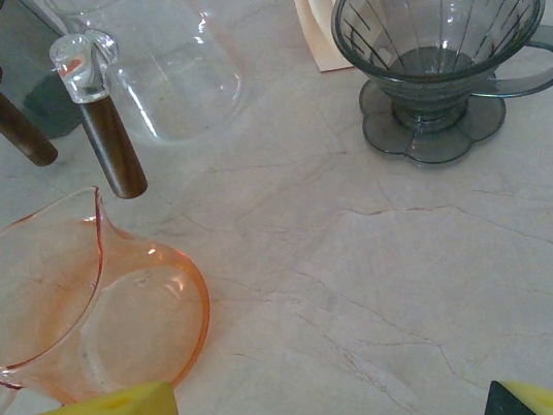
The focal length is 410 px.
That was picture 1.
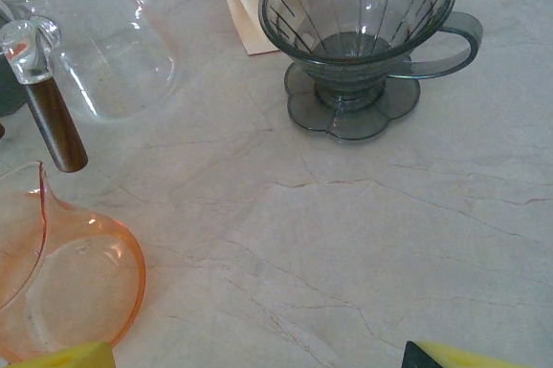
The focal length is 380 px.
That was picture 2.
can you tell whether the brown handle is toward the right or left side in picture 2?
left
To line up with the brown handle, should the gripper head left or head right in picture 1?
left
